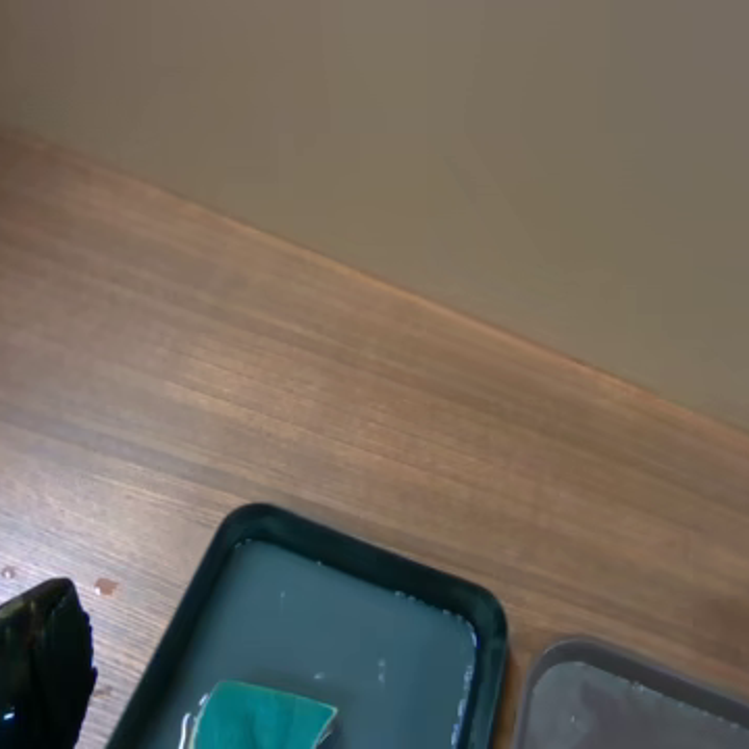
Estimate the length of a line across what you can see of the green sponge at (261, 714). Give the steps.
True size ≈ 6.9 cm
Endpoints: (200, 714), (333, 714)
Apparent size = 333 - 200 = 133 px
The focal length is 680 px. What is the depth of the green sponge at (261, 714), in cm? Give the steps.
Depth = focal length * true size / apparent size = 680 * 6.9 / 133 = 35.3 cm
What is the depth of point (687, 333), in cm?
57.9
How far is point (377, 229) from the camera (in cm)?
59.4
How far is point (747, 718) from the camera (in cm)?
45.2
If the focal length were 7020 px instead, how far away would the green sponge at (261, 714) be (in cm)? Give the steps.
Depth = focal length * true size / apparent size = 7020 * 6.9 / 133 = 364.2 cm
